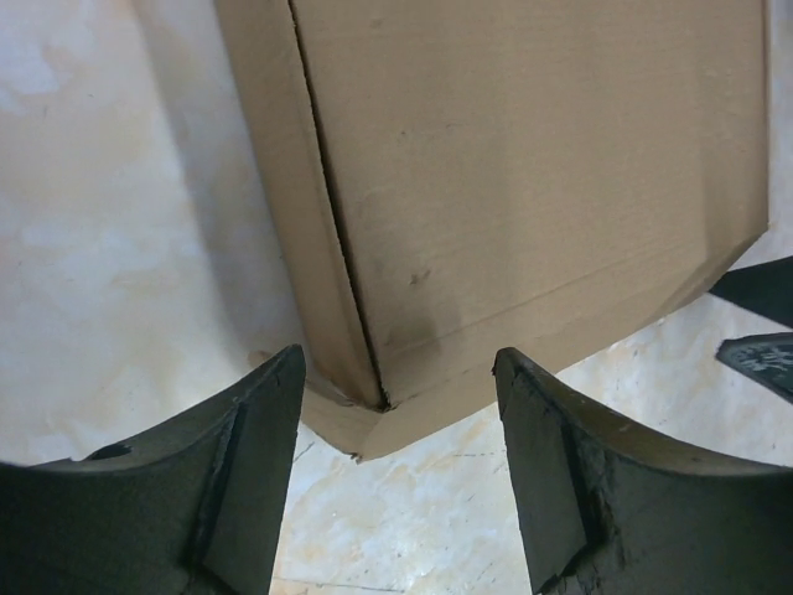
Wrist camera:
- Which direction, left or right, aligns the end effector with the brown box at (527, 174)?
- right
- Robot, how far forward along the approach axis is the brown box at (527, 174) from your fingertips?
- roughly 0.068m
